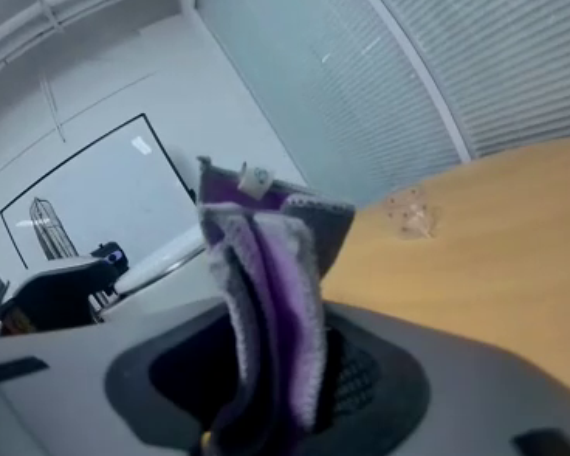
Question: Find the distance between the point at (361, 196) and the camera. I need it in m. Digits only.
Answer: 1.19

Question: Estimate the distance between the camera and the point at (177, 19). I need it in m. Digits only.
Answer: 1.38

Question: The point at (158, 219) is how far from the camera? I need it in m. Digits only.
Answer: 1.30

